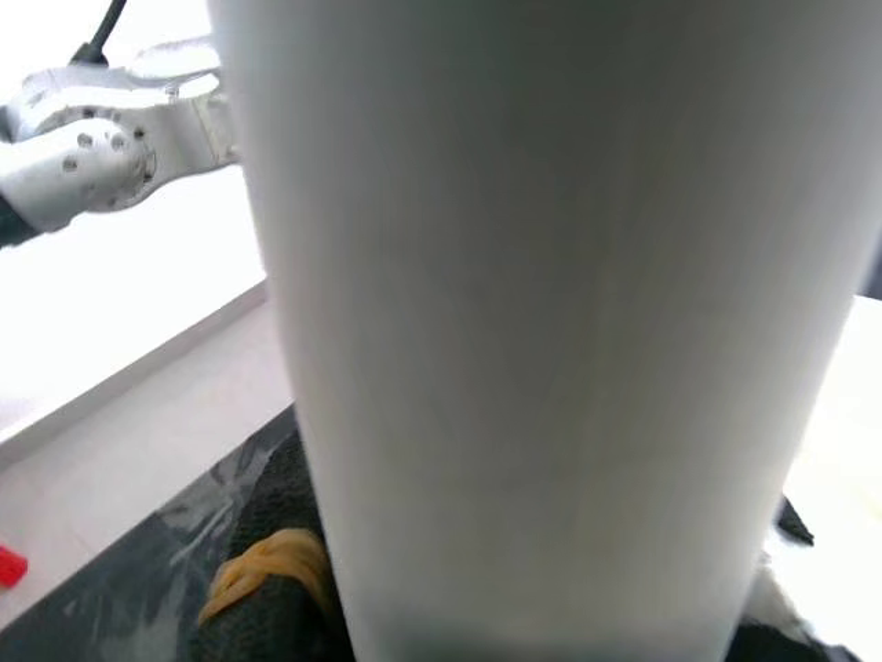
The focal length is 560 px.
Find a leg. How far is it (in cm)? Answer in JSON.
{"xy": [551, 316], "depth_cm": 5.1}
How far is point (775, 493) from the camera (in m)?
0.062
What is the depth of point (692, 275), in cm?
4.9
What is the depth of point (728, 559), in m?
0.062
